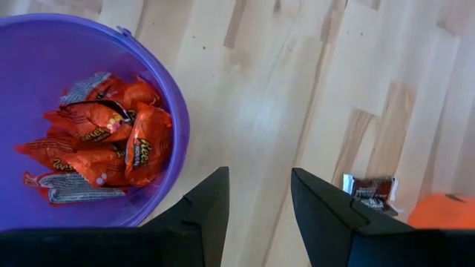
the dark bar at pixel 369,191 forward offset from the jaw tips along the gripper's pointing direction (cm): 15.8
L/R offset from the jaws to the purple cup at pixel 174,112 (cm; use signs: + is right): -5.2
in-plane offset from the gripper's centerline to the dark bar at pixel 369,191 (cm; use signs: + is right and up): +15.0, -11.1
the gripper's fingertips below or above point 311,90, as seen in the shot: below
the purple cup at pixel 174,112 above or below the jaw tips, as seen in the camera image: above
